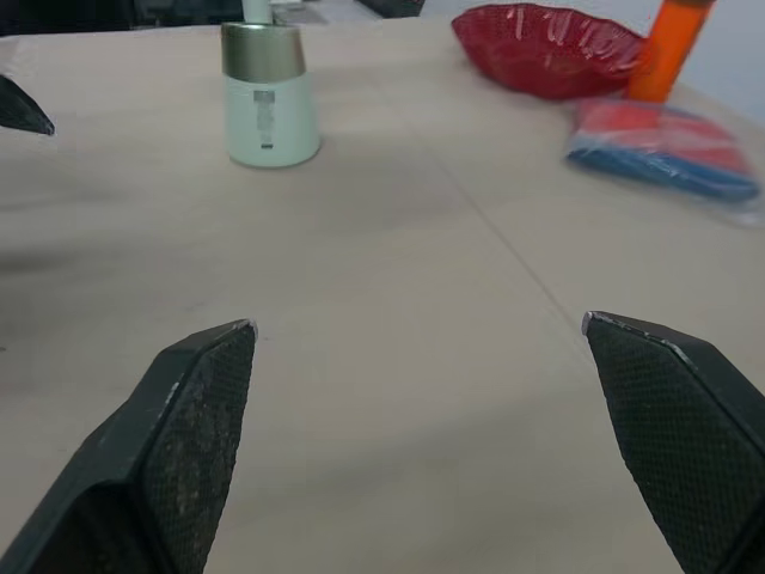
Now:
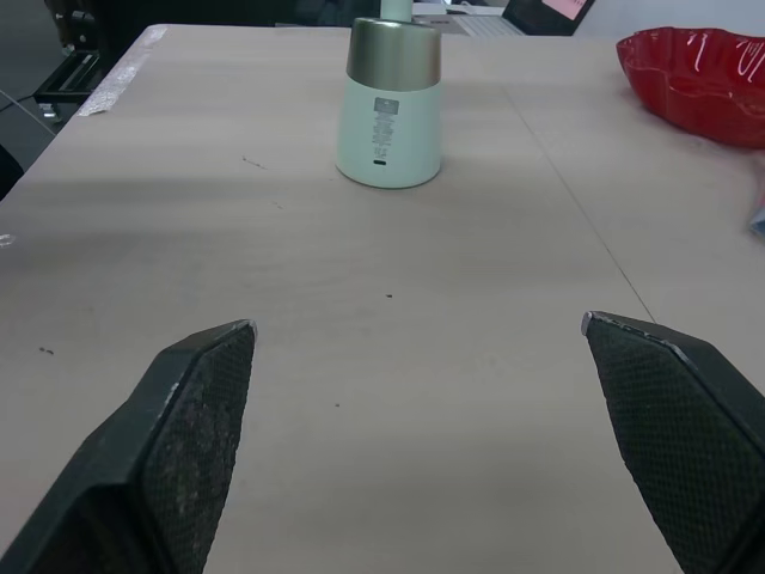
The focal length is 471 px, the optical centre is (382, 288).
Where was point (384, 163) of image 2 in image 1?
[271, 146]
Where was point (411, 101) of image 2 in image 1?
[285, 90]
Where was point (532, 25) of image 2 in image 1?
[382, 6]
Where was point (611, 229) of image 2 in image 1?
[464, 175]
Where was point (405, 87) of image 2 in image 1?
[278, 79]
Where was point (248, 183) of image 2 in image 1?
[149, 181]
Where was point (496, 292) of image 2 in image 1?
[382, 235]
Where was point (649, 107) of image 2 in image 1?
[485, 73]
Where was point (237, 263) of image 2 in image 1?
[159, 248]
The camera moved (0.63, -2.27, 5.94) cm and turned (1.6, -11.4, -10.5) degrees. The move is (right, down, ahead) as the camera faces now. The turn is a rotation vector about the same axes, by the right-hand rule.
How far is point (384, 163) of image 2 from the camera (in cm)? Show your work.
In image 1: (271, 146)
Lens distortion: small
Corrected for the turn = (271, 146) rotated by (-1.6, 11.4, 10.5) degrees = (392, 154)
Shift in y = 154 - 163 = -9 px, too small to triangulate
Estimated depth ~ 31.4 cm
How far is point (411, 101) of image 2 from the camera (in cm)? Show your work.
In image 1: (285, 90)
Lens distortion: small
Corrected for the turn = (285, 90) rotated by (-1.6, 11.4, 10.5) degrees = (415, 102)
Shift in x = 415 - 411 = 4 px, too small to triangulate
Estimated depth ~ 29.4 cm
